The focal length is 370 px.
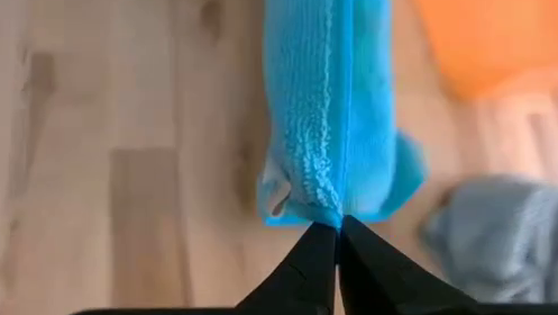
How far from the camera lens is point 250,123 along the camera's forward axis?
0.26 meters

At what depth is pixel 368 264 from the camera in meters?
0.07

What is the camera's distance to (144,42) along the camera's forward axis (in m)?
0.26

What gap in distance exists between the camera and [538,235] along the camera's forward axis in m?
0.24

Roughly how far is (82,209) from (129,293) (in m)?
0.06

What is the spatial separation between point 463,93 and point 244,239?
0.759ft

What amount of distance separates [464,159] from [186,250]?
0.23 meters

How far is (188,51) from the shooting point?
0.26 m

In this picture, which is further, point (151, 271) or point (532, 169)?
point (532, 169)

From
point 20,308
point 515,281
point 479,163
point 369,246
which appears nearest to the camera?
point 369,246

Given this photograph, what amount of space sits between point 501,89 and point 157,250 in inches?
12.46

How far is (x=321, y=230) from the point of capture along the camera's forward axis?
0.304 ft

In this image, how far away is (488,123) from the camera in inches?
12.56

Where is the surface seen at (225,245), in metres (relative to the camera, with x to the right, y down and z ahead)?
(-0.034, 0.056, 0.233)

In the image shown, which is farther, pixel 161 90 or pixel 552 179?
pixel 552 179

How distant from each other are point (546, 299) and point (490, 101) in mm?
173

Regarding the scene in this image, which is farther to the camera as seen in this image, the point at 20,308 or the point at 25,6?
the point at 25,6

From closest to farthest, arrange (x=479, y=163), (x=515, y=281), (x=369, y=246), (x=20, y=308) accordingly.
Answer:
(x=369, y=246) → (x=20, y=308) → (x=515, y=281) → (x=479, y=163)

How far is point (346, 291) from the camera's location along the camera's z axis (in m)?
0.09

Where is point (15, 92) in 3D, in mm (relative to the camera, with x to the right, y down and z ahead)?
(-155, -38, 226)

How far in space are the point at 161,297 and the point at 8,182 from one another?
0.348ft

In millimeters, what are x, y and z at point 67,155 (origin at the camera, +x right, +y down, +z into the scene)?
(-124, -1, 225)

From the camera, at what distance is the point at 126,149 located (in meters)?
0.23
